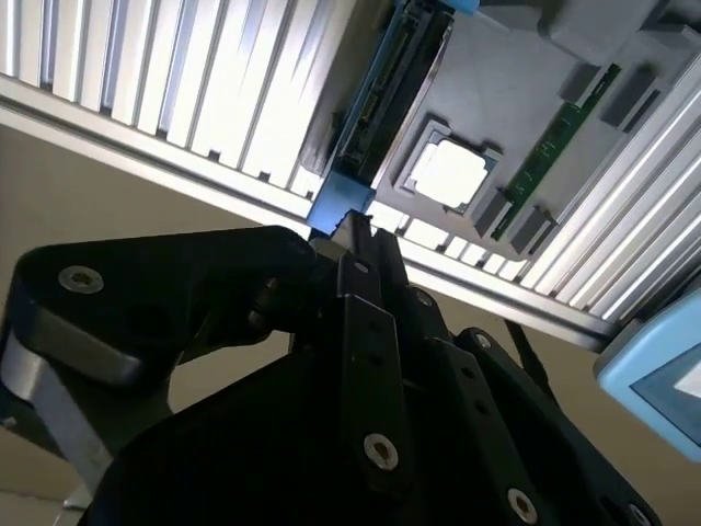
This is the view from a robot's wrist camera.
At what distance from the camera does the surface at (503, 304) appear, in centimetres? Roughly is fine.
~41 cm
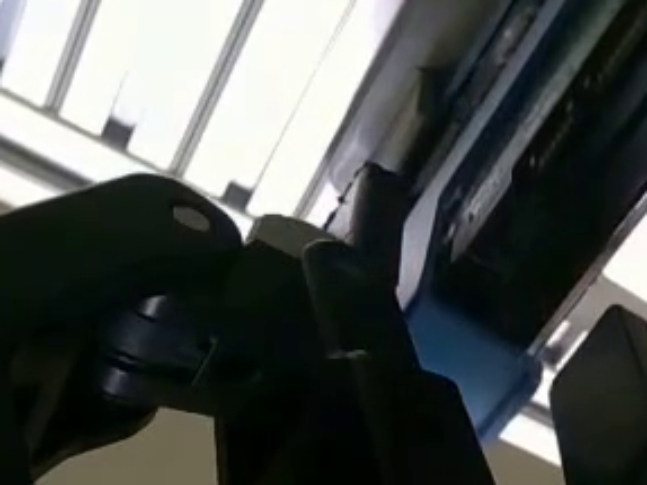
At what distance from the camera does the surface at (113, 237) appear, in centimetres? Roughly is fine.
~10 cm
